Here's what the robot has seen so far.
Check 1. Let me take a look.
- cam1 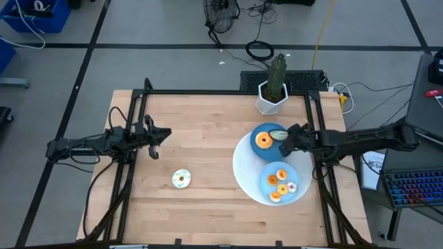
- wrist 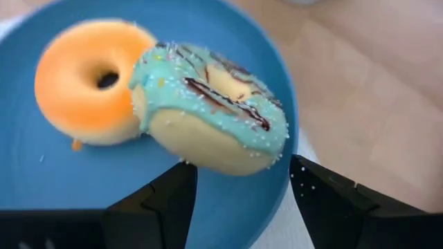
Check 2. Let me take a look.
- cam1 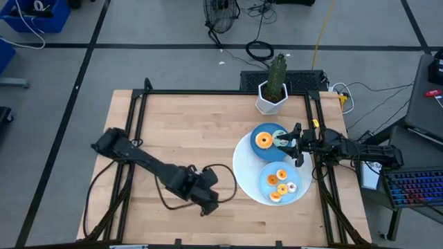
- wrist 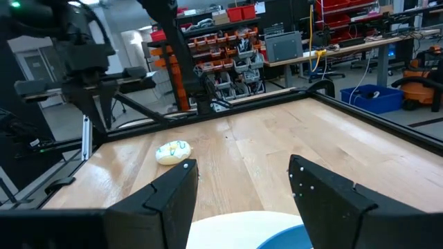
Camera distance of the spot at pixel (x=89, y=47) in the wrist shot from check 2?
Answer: 32 centimetres.
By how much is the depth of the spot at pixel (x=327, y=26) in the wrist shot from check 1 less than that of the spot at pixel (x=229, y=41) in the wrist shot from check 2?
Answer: 199 centimetres.
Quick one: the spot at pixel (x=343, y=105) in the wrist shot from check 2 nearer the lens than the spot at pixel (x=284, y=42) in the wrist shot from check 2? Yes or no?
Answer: Yes.
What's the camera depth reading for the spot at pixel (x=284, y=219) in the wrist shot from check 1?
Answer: 13 centimetres.
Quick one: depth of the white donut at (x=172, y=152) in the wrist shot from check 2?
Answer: 50 centimetres.
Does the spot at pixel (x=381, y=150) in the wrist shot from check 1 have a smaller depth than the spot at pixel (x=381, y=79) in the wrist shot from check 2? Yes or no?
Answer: Yes.
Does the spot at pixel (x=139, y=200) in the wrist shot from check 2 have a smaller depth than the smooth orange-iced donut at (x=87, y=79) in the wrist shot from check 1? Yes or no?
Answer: Yes.
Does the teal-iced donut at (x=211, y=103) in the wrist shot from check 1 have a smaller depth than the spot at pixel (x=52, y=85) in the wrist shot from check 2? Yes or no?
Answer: Yes.
